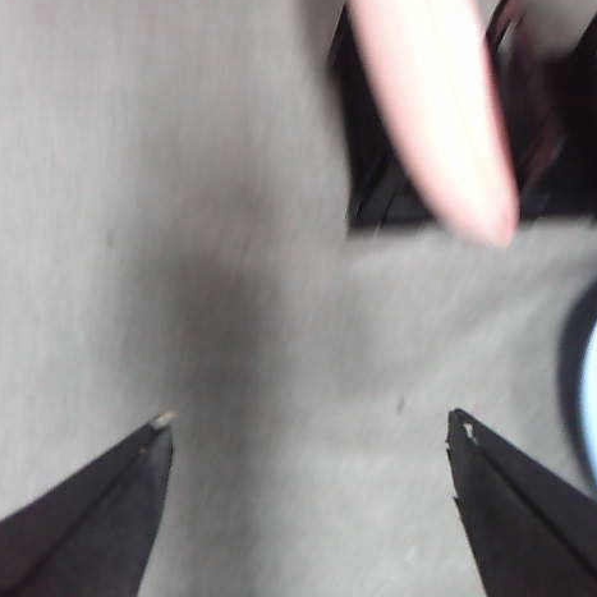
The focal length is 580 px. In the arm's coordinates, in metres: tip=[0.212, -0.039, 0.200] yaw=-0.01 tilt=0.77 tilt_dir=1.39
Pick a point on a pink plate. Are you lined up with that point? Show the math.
Pink plate: at (430, 105)
Spot straight below the gripper: (256, 492)
Gap right in the picture: about 0.053 m
Gap up in the picture: about 0.130 m
Picture right, in the arm's axes = (cos(yaw), sin(yaw)) = (cos(-0.01), sin(-0.01)) = (1.000, -0.010)
Picture up, in the arm's axes = (-sin(yaw), cos(yaw)) = (0.010, 1.000)
Move = gap right * picture right + gap up * picture up = 0.053 * (1.000, -0.010) + 0.130 * (0.010, 1.000) = (0.054, 0.129) m
Goal = tip + move = (0.212, -0.039) + (0.054, 0.129) = (0.266, 0.090) m
Length of the move = sqrt(0.054^2 + 0.129^2) = 0.140 m
Lined up (within 0.02 m)? 0.140 >= 0.02, so no
